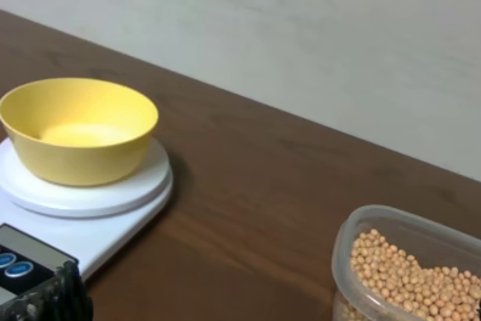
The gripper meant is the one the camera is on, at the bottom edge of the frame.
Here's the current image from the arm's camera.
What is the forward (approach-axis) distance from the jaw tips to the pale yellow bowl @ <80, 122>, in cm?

26.7 centimeters

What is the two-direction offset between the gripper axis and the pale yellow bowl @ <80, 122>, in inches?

7.1 inches to the left, then 1.7 inches down

